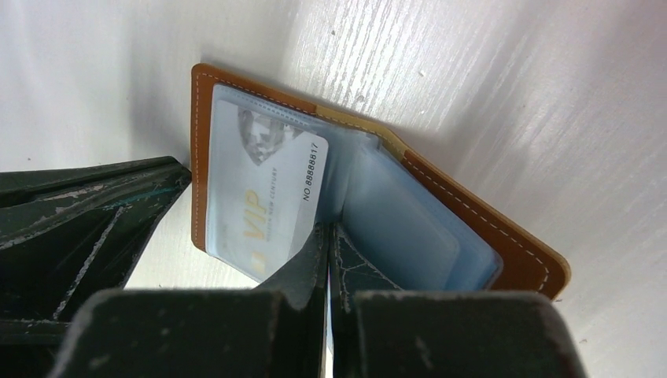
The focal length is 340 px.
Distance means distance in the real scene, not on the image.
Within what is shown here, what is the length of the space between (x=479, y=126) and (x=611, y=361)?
107 mm

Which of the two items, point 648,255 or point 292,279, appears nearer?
point 292,279

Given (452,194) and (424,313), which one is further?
(452,194)

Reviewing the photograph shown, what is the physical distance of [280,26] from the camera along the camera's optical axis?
12.7 centimetres

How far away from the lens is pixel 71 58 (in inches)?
6.92

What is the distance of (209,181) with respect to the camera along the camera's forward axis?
6.29 inches

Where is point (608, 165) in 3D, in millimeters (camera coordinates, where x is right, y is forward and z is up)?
(86, 105, 8)

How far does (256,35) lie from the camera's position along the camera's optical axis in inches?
5.20

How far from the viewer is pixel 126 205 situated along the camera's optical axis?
14.5 centimetres

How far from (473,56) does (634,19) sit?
39 mm

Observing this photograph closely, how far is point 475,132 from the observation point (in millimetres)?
116

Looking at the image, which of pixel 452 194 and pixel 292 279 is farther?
pixel 452 194

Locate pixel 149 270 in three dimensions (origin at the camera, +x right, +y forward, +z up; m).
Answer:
(-0.124, 0.229, -0.054)

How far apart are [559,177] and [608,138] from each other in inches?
0.68

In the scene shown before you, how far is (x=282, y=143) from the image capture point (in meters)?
0.134

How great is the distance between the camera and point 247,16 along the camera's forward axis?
130 mm

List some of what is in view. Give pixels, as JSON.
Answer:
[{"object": "holder", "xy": [472, 224]}]

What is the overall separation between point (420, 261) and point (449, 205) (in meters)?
0.024
